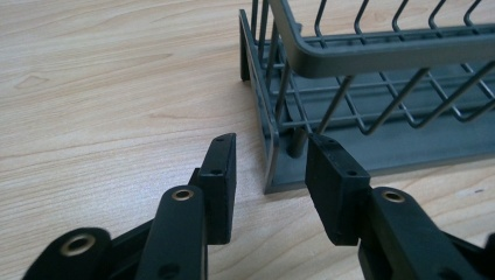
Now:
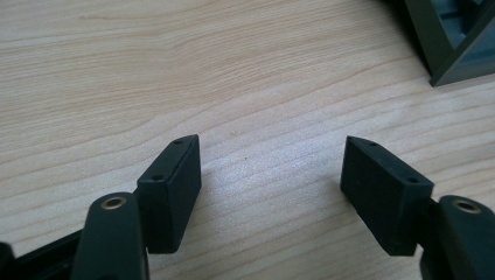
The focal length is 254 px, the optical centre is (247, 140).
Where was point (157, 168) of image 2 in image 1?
on the gripper
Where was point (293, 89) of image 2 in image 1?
hidden
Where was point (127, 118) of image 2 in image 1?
hidden
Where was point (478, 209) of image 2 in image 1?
on the gripper
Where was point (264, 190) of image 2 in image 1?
out of view
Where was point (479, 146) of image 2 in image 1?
out of view
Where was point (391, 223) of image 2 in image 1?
on the gripper
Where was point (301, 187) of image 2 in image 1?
out of view
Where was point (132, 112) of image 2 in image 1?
hidden
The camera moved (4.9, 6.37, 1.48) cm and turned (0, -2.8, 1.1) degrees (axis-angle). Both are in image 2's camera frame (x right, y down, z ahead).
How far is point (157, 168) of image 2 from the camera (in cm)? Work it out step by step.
In image 1: it moves with the camera, so can't triangulate
Depth ≈ 6.9 cm
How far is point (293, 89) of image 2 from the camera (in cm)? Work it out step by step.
In image 1: hidden, so can't triangulate
Depth ≈ 13.5 cm
